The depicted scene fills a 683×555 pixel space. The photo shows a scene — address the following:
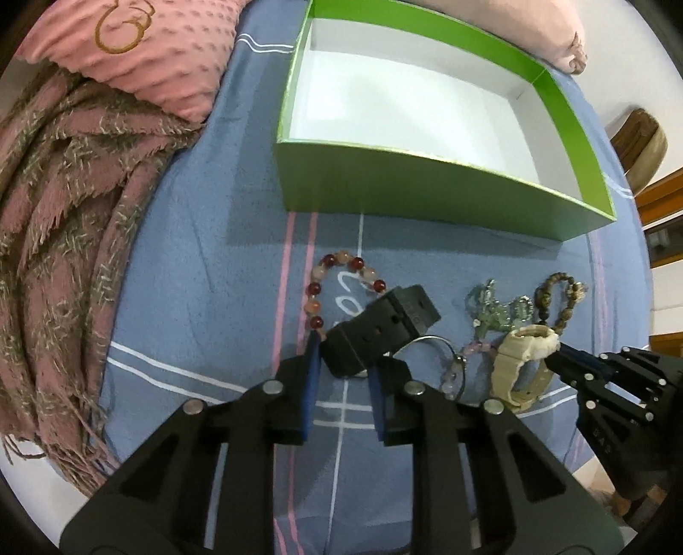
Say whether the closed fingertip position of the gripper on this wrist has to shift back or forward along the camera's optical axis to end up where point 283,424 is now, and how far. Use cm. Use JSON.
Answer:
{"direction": "back", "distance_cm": 6.5}

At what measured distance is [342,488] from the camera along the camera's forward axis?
5.41 inches

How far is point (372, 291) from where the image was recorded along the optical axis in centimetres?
16.5

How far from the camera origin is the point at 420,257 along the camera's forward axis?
174mm

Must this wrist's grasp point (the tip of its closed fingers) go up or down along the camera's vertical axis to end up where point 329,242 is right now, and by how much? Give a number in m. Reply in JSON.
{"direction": "up", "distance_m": 0.054}

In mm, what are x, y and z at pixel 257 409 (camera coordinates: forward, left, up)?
(66, 24, -40)

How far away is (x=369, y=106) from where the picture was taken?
19.1 cm

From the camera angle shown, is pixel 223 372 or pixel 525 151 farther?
pixel 525 151

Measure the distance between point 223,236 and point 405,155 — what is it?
120 millimetres

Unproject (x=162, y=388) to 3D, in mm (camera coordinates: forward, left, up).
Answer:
(133, 119, -78)

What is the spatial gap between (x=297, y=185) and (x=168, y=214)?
0.101m

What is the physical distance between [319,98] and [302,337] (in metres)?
0.187

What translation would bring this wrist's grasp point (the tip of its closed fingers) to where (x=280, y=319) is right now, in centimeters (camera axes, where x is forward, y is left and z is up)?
(2.3, 3.6, 0.6)

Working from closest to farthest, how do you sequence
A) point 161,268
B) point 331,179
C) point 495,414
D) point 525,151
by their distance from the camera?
1. point 495,414
2. point 331,179
3. point 161,268
4. point 525,151

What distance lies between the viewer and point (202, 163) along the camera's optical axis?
0.162 meters

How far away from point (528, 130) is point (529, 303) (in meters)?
0.213

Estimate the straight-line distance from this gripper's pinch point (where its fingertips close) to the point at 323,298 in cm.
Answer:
3.7

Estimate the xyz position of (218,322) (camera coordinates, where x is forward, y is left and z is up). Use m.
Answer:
(0.148, 0.076, -0.031)

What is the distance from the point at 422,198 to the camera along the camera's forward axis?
14.6cm

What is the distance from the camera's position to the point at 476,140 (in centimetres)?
20.3

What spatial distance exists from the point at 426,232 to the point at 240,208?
0.422ft

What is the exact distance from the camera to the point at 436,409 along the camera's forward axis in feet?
0.218

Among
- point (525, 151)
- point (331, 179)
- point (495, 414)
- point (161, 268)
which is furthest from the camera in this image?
point (525, 151)

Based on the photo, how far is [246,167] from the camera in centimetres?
16.7

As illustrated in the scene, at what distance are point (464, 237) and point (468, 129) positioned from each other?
116 mm

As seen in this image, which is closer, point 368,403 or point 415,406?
point 415,406

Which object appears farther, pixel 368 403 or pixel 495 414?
pixel 368 403
